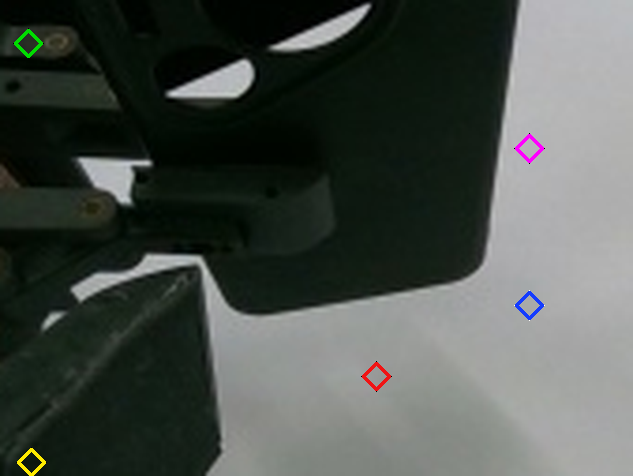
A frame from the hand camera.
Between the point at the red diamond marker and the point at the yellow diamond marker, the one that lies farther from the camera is the point at the red diamond marker.
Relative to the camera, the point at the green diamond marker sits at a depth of 0.205 metres.
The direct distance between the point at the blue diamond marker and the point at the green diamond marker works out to 0.187 metres.
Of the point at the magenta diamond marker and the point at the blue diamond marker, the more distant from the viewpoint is the point at the magenta diamond marker.
